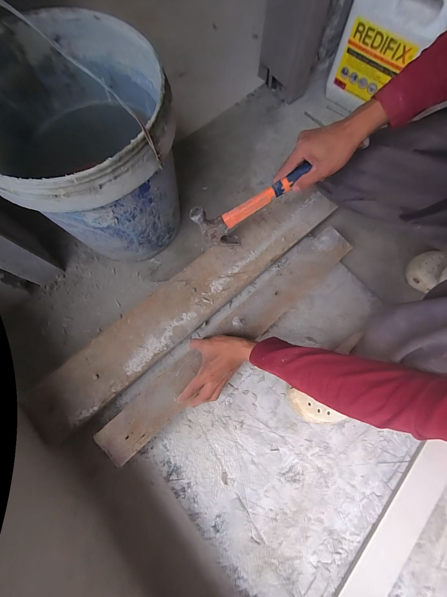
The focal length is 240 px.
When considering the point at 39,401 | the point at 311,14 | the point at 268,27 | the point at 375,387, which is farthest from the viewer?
the point at 268,27

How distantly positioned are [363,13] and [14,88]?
73.5 cm

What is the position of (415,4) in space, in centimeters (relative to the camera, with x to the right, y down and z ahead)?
(39.4, -60.4, 50.0)

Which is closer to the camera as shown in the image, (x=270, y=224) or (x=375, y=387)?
(x=375, y=387)

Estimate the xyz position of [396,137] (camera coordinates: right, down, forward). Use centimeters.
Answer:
(31.0, -28.8, 43.5)

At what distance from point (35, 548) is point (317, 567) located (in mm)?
462

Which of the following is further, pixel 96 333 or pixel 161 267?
pixel 161 267

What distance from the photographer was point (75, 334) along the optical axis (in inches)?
21.84

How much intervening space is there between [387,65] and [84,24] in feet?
2.141

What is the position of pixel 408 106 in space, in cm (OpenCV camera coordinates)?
(24.8, -25.8, 32.7)

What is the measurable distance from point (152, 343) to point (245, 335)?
192 millimetres

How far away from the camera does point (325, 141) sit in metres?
0.368

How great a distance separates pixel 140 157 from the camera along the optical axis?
1.068 ft

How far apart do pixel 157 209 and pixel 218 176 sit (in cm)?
29.8

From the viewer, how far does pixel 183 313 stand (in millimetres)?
518

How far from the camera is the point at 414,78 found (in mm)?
313

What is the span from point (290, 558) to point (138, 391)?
412 mm

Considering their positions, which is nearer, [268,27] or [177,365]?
[177,365]

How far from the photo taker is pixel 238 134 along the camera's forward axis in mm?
715

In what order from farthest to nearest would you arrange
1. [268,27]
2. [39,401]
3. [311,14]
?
[268,27] → [311,14] → [39,401]

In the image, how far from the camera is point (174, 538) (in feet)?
1.519

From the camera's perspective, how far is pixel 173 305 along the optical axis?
52.5 centimetres

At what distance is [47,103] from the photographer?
437 millimetres
